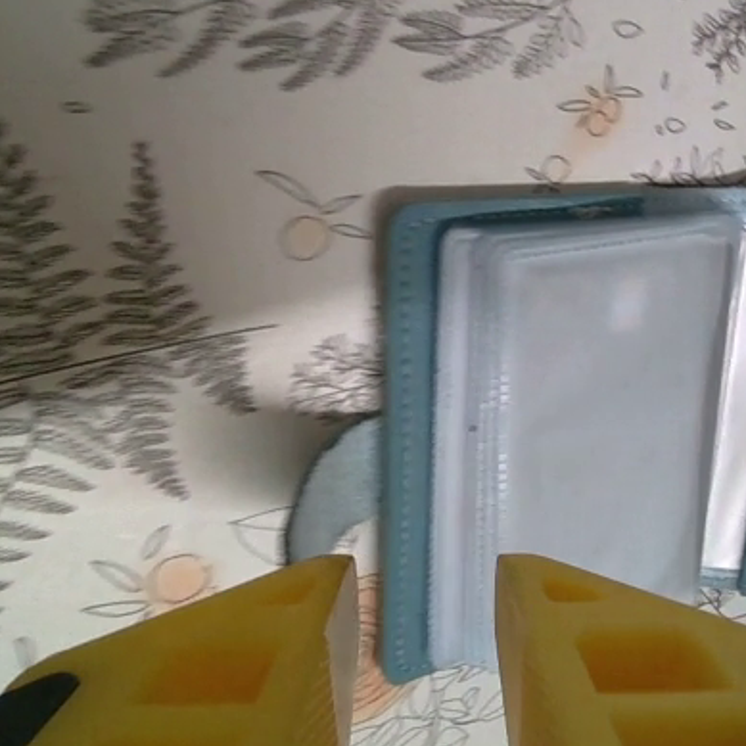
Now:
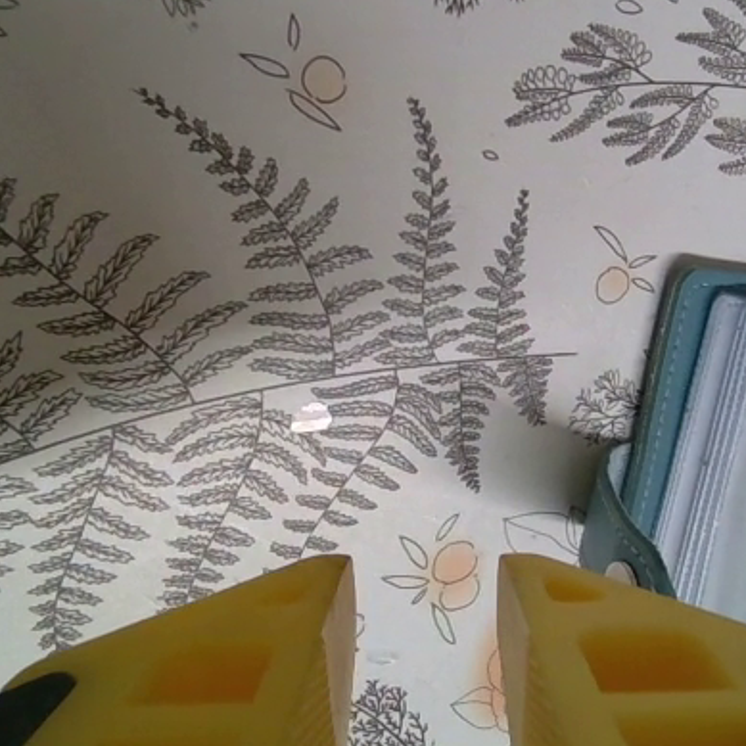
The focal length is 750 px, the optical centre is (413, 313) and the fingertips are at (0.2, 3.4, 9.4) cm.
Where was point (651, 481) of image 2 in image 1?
[411, 456]
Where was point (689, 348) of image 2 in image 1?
[423, 298]
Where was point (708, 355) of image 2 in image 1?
[449, 304]
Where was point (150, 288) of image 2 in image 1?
out of view
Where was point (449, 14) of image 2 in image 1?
out of view
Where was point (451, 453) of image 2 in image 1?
[133, 461]
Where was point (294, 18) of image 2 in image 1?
out of view
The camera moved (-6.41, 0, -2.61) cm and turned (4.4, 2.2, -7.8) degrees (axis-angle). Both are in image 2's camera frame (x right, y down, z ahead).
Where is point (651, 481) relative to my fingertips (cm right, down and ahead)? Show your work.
In image 1: (411, 456)
Lens distortion: small
Corrected for the turn = (411, 456) rotated by (-4.4, -2.2, 7.8) degrees = (358, 513)
Shift in x = 358 - 651 = -293 px
Pixels from centre = 358 - 413 = -55 px
Depth = (focal length · move right - pixels from centre · move ahead) / shift = (750 · (-6.41) - (-55) · (-2.61)) / (-293) = (-4807.5 - 143.55) / (-293) = -4951.05 / (-293) = 16.9 cm
Right of the camera = (x - centre x) · depth / focal length = (651 - 413) · 16.9 / 750 = 5.4 cm
Down from the camera = (y - centre y) · depth / focal length = (481 - 313) · 16.9 / 750 = 3.8 cm
From the fingertips = (right, down, depth) - fingertips = (5.4, 3.8, 16.9) - (0.2, 3.4, 9.4) = (5.2, 0.4, 7.5) cm
Between the fingers? no
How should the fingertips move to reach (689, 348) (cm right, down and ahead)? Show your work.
In image 1: (423, 298)
Lens distortion: small
Corrected for the turn = (423, 298) rotated by (-4.4, -2.2, 7.8) degrees = (392, 355)
Shift in x = 392 - 689 = -297 px
Pixels from centre = 392 - 413 = -21 px
Depth = (focal length · move right - pixels from centre · move ahead) / shift = (750 · (-6.41) - (-21) · (-2.61)) / (-297) = (-4807.5 - 54.81) / (-297) = -4862.31 / (-297) = 16.4 cm
Right of the camera = (x - centre x) · depth / focal length = (689 - 413) · 16.4 / 750 = 6.0 cm
Down from the camera = (y - centre y) · depth / focal length = (348 - 313) · 16.4 / 750 = 0.8 cm
From the fingertips = (right, down, depth) - fingertips = (6.0, 0.8, 16.4) - (0.2, 3.4, 9.4) = (5.8, -2.6, 7.0) cm
Between the fingers? no
